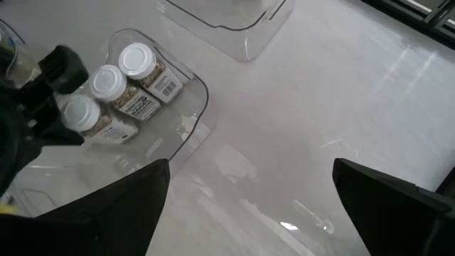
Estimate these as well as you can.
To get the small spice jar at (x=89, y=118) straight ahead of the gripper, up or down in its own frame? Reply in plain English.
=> For pointing at the small spice jar at (x=89, y=118), the required vertical shift in the gripper's own frame is down.
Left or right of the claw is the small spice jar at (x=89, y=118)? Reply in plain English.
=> To bring the tool in line with the small spice jar at (x=89, y=118), nudge it left.
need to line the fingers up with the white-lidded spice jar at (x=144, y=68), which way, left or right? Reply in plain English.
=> From the hand's current position, the white-lidded spice jar at (x=144, y=68) is to the left.
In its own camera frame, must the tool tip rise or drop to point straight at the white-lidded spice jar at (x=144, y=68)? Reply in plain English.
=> Aiming the end effector at the white-lidded spice jar at (x=144, y=68) requires, in the camera image, a move up.
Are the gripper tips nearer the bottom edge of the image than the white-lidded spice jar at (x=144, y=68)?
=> Yes.
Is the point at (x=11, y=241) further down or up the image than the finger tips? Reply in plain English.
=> The point at (x=11, y=241) is further down in the image.
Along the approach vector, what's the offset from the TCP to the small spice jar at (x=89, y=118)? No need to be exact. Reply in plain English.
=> Along where the gripper points, the separation between its tips and the small spice jar at (x=89, y=118) is 0.17m.
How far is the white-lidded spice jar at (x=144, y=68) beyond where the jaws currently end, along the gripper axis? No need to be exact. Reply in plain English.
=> The remaining forward travel before the fingers are even with the white-lidded spice jar at (x=144, y=68) is 0.19m.
